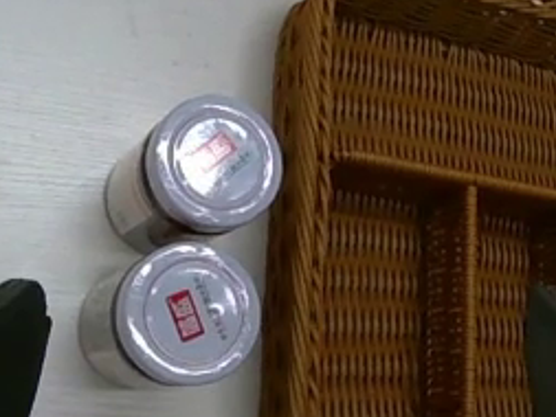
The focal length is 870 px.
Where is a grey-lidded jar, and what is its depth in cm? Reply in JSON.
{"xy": [203, 176], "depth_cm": 38.1}
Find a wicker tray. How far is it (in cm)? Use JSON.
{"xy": [491, 134], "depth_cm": 56.9}
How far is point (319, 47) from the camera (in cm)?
45.8
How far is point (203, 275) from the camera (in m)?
0.372
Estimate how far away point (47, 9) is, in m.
0.461
